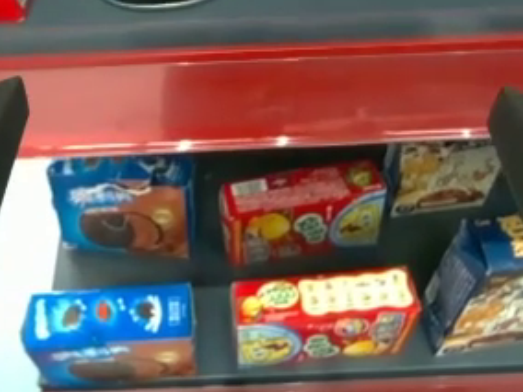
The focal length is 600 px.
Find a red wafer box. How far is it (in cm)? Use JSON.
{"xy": [326, 315], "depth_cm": 48.3}
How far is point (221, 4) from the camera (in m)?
0.232
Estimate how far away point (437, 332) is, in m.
0.521
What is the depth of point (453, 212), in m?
0.630
